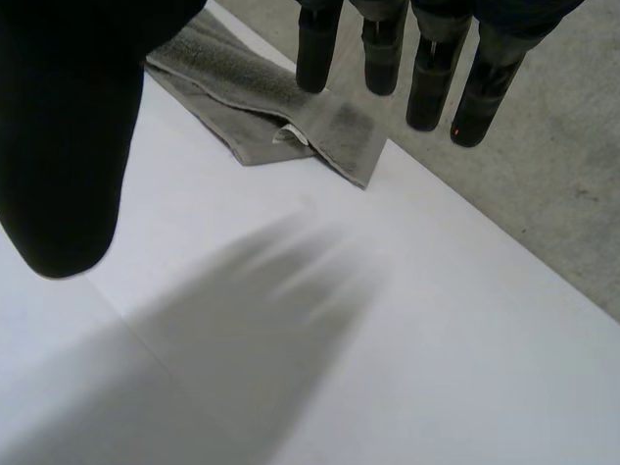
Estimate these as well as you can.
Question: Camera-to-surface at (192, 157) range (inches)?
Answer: Somewhere near 11.8 in.

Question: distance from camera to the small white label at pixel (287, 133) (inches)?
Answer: I'd estimate 16.1 in.

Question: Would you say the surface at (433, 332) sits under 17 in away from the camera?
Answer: yep

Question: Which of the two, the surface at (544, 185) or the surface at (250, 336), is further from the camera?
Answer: The farther one is the surface at (544, 185).

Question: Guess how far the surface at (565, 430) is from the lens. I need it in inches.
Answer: About 11.2 in from the camera.

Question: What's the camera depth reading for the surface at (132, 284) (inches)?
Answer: About 7.5 in.

